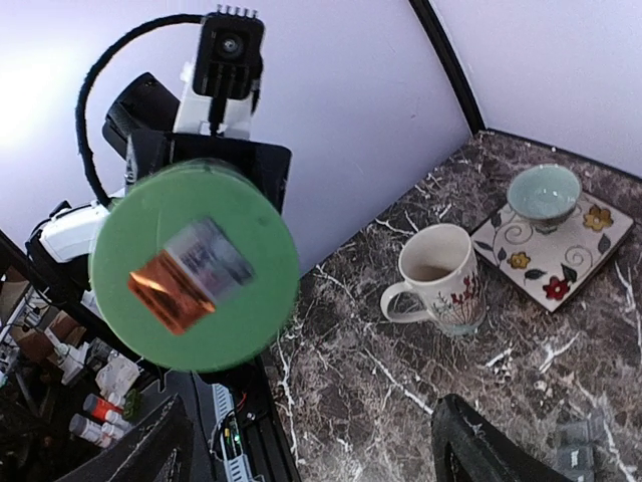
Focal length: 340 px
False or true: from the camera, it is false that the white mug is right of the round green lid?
false
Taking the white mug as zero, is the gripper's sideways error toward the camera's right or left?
left
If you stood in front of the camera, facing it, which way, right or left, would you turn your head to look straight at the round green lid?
right
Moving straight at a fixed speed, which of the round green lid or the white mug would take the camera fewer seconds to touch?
the round green lid
